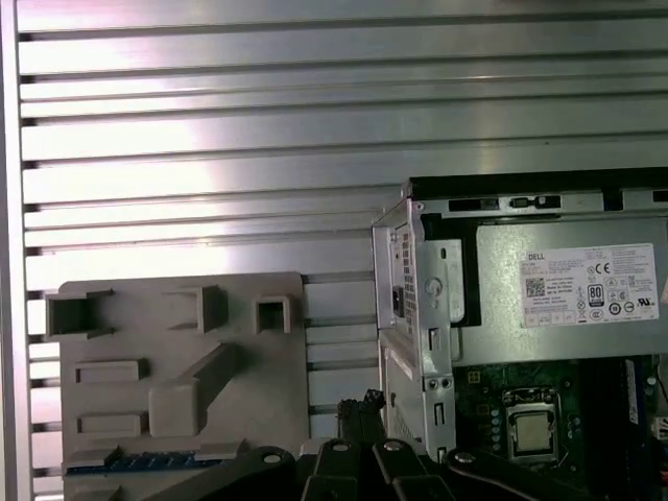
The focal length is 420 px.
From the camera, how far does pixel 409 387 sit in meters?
0.240

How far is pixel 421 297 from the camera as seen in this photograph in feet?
0.691

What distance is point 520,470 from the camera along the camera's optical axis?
0.330ft

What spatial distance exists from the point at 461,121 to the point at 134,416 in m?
0.396

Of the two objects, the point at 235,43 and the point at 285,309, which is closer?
the point at 285,309

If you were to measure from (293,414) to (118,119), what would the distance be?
314 millimetres

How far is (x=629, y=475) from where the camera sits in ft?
1.173

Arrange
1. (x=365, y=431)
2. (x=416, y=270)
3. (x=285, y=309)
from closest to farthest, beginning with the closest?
(x=365, y=431), (x=416, y=270), (x=285, y=309)

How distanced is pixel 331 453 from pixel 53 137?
0.406m

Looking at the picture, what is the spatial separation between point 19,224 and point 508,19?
1.623 feet

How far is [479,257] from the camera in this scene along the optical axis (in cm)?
22.4

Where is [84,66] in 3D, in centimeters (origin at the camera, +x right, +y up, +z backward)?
(-23.0, 17.6, -37.9)

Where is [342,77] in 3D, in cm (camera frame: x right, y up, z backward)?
(1.0, 16.6, -38.4)

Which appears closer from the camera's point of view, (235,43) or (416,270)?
(416,270)

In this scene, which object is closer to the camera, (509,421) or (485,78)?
(509,421)

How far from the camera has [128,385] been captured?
364mm

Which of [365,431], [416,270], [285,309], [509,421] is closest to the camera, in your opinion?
[365,431]

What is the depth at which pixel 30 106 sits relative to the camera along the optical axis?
377 mm

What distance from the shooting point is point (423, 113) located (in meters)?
0.385

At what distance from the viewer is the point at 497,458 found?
10.6 centimetres

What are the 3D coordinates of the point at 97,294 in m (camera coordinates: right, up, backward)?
(-0.199, -0.033, -0.347)

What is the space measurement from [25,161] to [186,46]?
0.597 ft

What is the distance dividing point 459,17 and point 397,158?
0.148 metres
